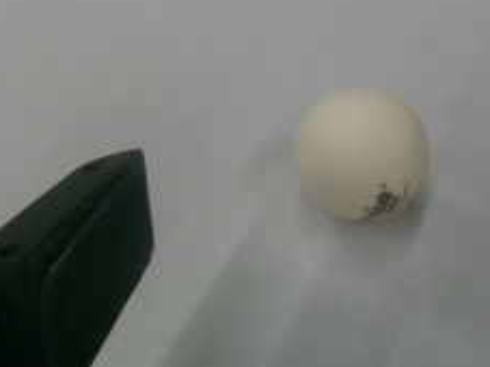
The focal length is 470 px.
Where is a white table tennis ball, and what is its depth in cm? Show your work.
Position in the image: (361, 137)
Opposite edges: (296, 154), (428, 154)
Span in pixels = 428 − 296 = 132 px
Actual span ≈ 3.7 cm
Depth = focal length × actual span ÷ span in pixels = 470 × 3.7 ÷ 132 = 13.2 cm
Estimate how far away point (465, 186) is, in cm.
16.4
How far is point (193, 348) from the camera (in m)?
0.119
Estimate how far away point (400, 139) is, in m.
0.127
